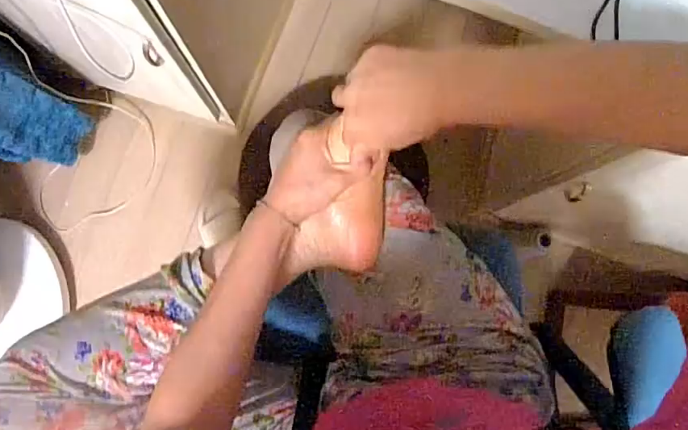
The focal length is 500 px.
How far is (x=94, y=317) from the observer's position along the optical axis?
0.429 m

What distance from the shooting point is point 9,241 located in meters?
1.013

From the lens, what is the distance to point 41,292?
0.986 metres

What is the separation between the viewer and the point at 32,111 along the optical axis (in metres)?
0.805

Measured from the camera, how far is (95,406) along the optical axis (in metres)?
0.411

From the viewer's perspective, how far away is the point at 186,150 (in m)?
1.096
